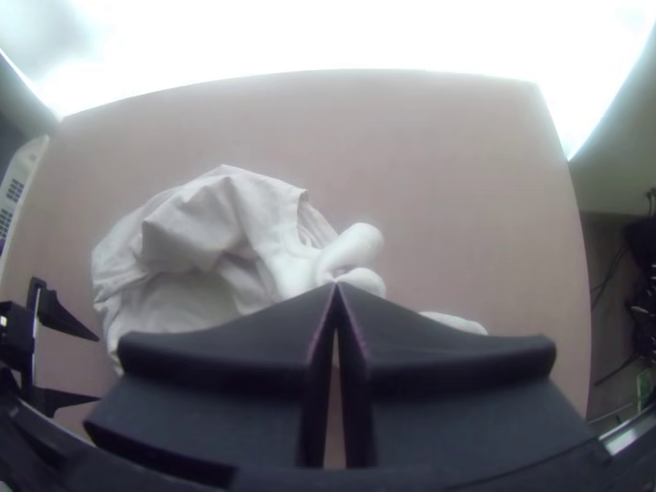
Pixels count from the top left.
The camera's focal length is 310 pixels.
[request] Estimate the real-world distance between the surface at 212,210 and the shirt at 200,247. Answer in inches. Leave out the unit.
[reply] 1.6
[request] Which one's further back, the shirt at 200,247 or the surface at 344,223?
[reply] surface at 344,223
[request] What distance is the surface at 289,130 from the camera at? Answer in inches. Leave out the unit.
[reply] 17.3
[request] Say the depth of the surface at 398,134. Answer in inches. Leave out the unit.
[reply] 15.9
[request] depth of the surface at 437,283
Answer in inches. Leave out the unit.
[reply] 13.1
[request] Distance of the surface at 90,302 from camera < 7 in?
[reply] No
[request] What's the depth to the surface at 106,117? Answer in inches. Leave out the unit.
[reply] 22.3
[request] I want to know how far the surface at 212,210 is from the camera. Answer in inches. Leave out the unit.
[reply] 12.2
